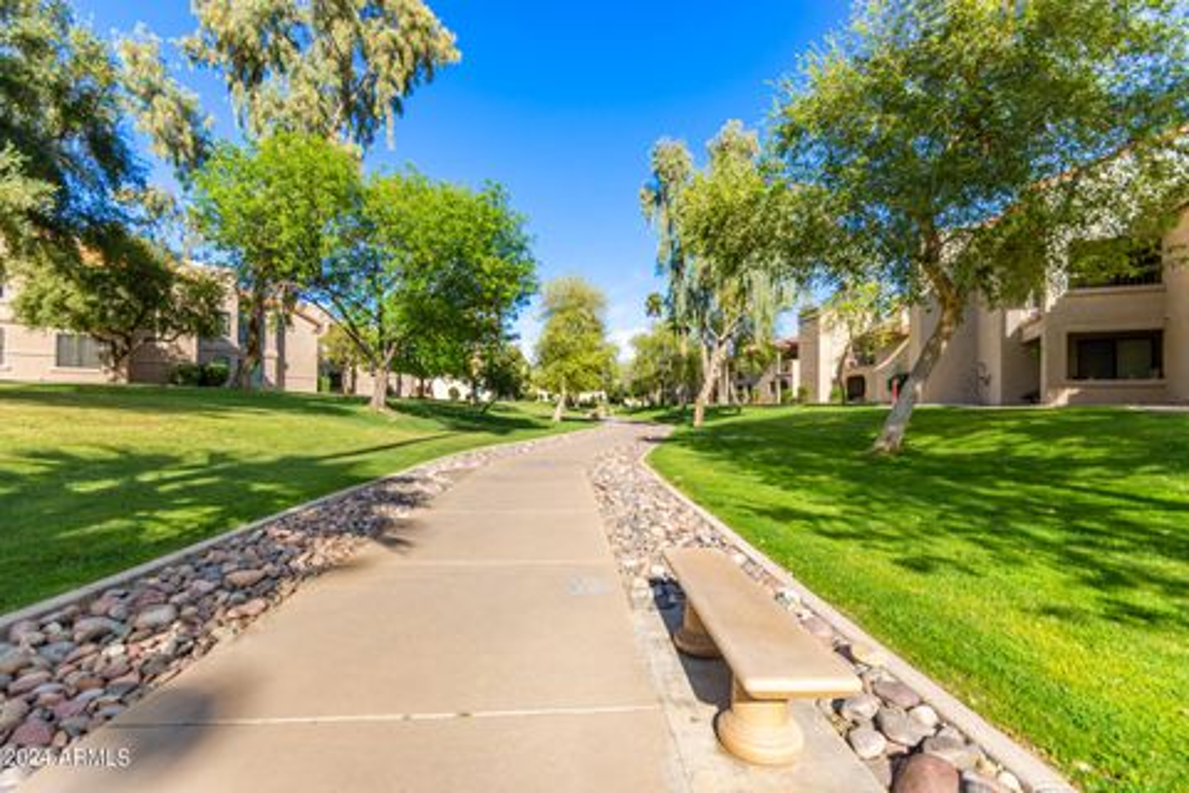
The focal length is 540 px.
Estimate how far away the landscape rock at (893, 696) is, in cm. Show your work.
Opposite edges: (871, 685), (921, 701)
True span ≈ 29.1 cm
Span in pixels = √((921 − 871)² + (701 − 685)²) = 52 px
Distance from the camera = focal length × true span / span in pixels = 540 × 29.1 / 52 = 302.2 cm
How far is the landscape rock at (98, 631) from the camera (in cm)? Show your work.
Opposite edges: (73, 636), (122, 626)
True span ≈ 33.8 cm
Span in pixels = √((122 − 73)² + (636 − 626)²) = 50 px
Distance from the camera = focal length × true span / span in pixels = 540 × 33.8 / 50 = 365.0 cm
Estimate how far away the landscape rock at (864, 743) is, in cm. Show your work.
Opposite edges: (848, 741), (887, 741)
True span ≈ 19.2 cm
Span in pixels = 887 − 848 = 39 px
Distance from the camera = focal length × true span / span in pixels = 540 × 19.2 / 39 = 265.8 cm
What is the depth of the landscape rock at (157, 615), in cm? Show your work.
Opposite edges: (133, 622), (177, 611)
True span ≈ 31.8 cm
Span in pixels = √((177 − 133)² + (622 − 611)²) = 45 px
Distance from the camera = focal length × true span / span in pixels = 540 × 31.8 / 45 = 381.6 cm
